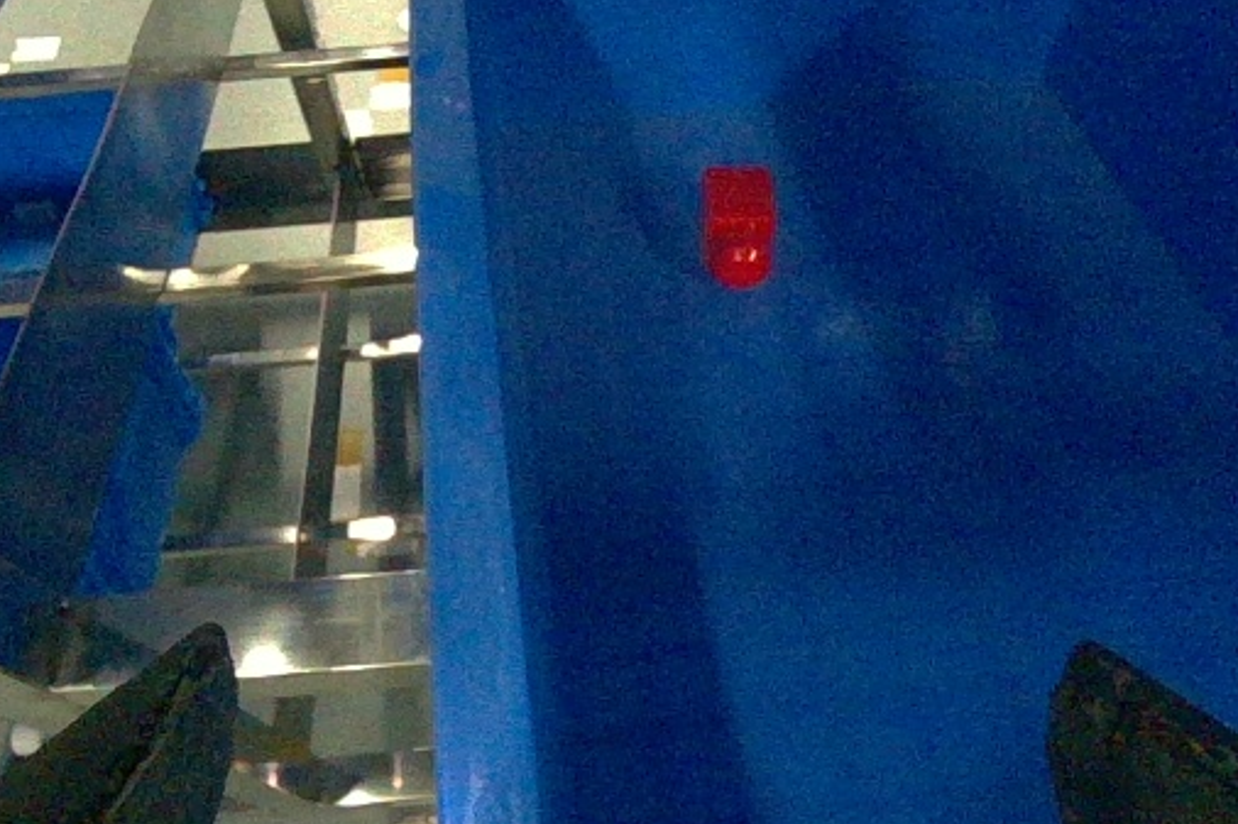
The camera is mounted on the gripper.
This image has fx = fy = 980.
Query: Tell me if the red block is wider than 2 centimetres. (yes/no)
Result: Yes
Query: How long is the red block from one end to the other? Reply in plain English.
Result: Estimated 6.1 centimetres.
